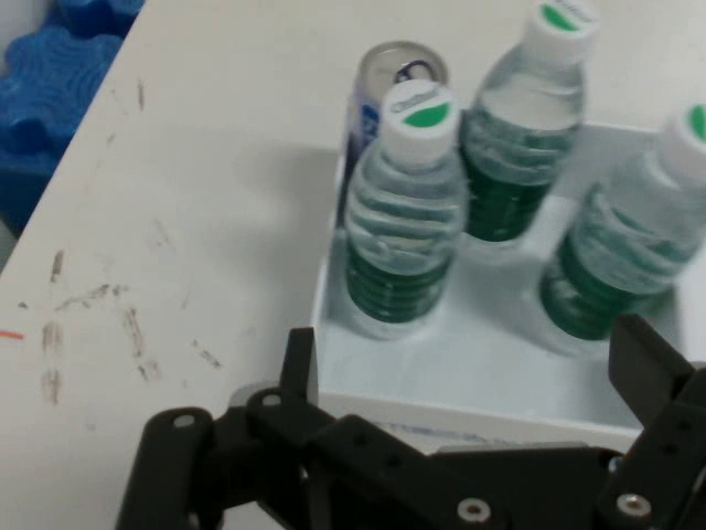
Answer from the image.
**Not the length, the width: how wide is the bottle at 408,193, in inches?**
2.2

